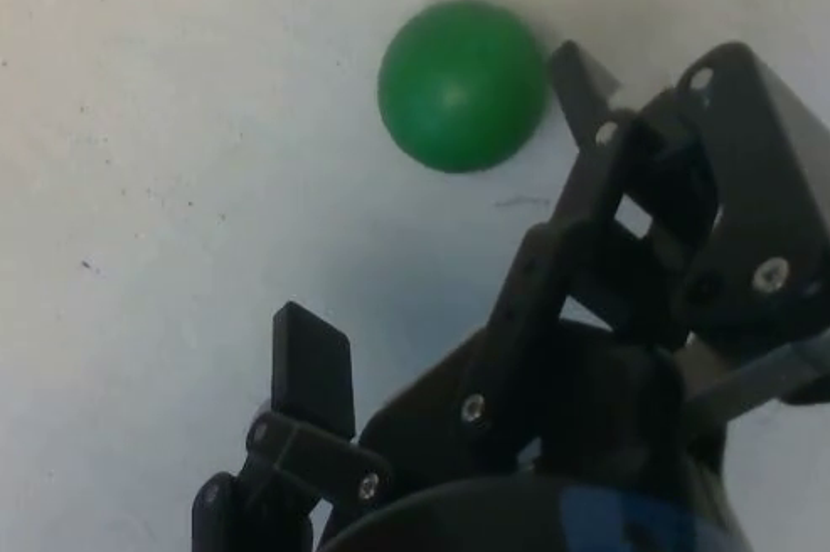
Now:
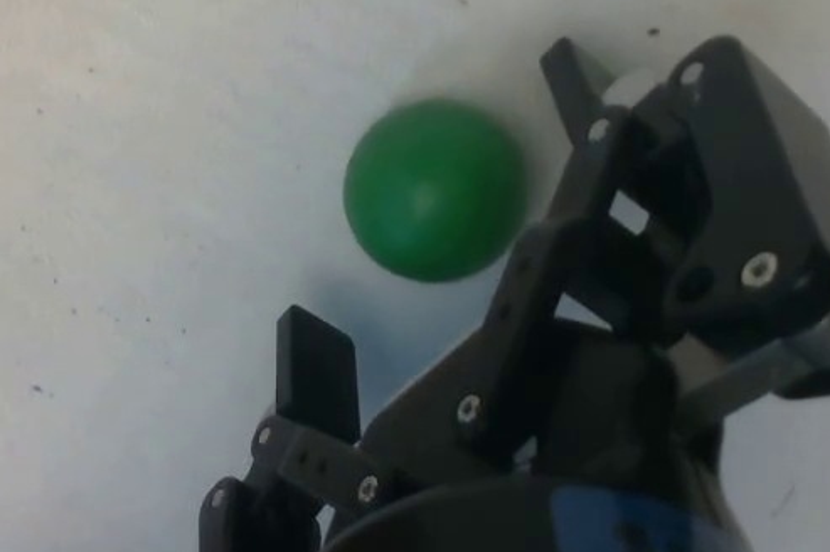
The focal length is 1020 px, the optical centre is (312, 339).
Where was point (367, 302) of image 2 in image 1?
[395, 197]
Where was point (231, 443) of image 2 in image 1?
[260, 327]
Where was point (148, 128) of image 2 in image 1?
[202, 19]
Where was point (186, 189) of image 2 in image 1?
[233, 80]
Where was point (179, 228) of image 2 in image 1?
[224, 117]
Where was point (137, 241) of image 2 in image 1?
[185, 128]
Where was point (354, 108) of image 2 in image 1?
[393, 9]
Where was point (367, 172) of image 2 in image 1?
[402, 66]
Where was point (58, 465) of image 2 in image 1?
[99, 339]
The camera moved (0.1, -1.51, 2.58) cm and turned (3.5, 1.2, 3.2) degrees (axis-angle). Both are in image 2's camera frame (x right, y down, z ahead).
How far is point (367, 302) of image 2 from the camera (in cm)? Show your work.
In image 1: (395, 197)
Lens distortion: small
With the camera's turn undone = (395, 197) rotated by (-3.5, -1.2, -3.2) degrees = (367, 256)
Parallax in y = 256 − 302 = -46 px
Pixels from centre = 256 − 339 = -83 px
Depth = (focal length × move down − pixels from centre × move ahead) / parallax = (1020 × (-1.51) − (-83) × 2.58) / (-46) = (-1540.2 − (-214.14)) / (-46) = -1326.06 / (-46) = 28.8 cm
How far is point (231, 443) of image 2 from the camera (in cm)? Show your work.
In image 1: (260, 327)
Lens distortion: small
With the camera's turn undone = (260, 327) rotated by (-3.5, -1.2, -3.2) degrees = (240, 393)
Parallax in y = 393 − 443 = -50 px
Pixels from centre = 393 − 339 = 54 px
Depth = (focal length × move down − pixels from centre × move ahead) / parallax = (1020 × (-1.51) − 54 × 2.58) / (-50) = (-1540.2 − 139.32) / (-50) = -1679.52 / (-50) = 33.6 cm
